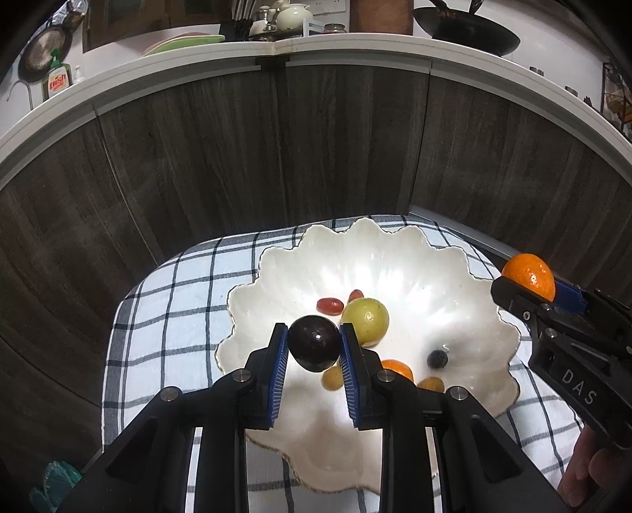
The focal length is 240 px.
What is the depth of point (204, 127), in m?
0.406
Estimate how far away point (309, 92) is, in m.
0.466
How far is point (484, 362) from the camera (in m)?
0.186
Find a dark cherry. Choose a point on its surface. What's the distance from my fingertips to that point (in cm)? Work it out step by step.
Where the fingertips would meet: at (312, 331), depth ≈ 13.1 cm
Dark cherry: at (315, 341), depth ≈ 10.5 cm
Ahead = object depth - fingertip depth = 10.5 - 13.1 = -2.6 cm
Right of the fingertips ≈ 0.1 cm
Down from the fingertips ≈ -0.2 cm
Total distance = √(ahead² + right² + down²) = √((-2.6)² + 0.1² + (-0.2)²) = 2.6 cm
